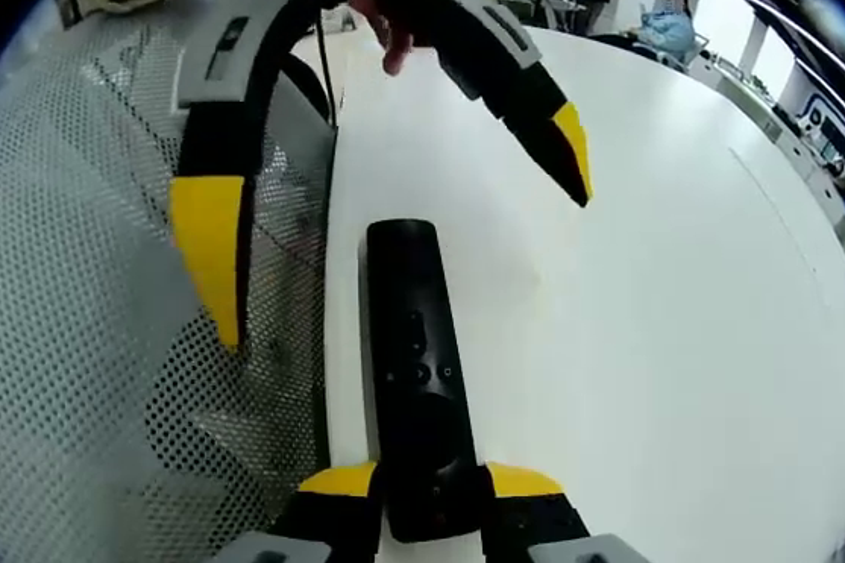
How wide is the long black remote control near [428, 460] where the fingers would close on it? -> I'd estimate 38mm.
